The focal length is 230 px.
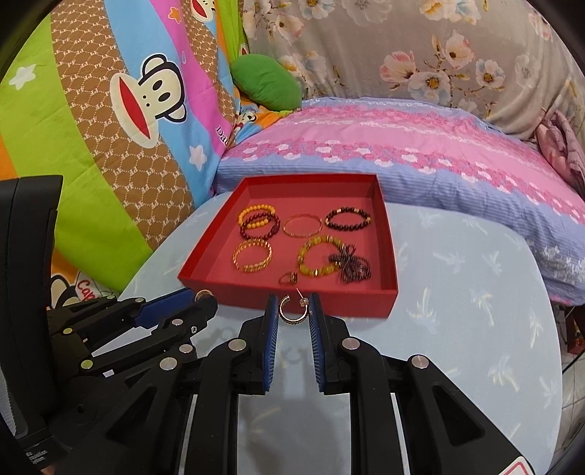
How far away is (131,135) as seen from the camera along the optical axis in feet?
0.981

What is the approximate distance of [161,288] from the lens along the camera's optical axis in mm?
295

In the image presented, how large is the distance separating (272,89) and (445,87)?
806 millimetres

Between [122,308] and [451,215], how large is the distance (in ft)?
1.472

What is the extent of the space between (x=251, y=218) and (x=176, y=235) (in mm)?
157

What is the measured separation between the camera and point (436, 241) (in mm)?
285

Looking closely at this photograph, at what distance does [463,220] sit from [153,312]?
43.2cm

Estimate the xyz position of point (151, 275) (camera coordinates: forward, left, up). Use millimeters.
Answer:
(319, 233, -48)

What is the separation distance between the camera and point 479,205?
0.319m

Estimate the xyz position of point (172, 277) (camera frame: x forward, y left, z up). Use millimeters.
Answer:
(310, 185, -48)

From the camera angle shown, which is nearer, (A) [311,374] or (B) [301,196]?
(A) [311,374]

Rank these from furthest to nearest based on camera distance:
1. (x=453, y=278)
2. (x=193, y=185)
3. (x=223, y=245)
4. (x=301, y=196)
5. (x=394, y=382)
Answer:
1. (x=193, y=185)
2. (x=301, y=196)
3. (x=223, y=245)
4. (x=453, y=278)
5. (x=394, y=382)

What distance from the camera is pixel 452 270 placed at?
0.800 ft

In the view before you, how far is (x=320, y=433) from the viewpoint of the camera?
0.482 feet

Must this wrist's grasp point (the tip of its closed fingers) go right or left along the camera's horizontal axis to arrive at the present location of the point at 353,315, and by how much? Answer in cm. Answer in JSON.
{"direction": "right", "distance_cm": 6.2}

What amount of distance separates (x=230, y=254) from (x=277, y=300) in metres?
0.229

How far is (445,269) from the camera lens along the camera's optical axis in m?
0.247

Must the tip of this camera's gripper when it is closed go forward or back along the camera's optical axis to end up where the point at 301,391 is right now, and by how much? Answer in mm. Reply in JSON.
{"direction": "forward", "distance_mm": 50}

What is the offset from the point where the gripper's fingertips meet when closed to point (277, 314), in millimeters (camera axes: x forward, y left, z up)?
(-22, 9, 3)

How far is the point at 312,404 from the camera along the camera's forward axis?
6.63 inches

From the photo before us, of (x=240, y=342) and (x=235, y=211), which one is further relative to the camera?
(x=235, y=211)

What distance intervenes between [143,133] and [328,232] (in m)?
0.388

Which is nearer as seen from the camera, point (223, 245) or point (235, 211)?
point (223, 245)

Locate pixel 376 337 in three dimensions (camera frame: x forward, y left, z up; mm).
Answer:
(207, -84, -93)

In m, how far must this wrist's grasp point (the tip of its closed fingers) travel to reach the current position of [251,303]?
0.127

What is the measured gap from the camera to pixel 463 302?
20.8cm

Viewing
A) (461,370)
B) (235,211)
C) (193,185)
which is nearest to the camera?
(461,370)
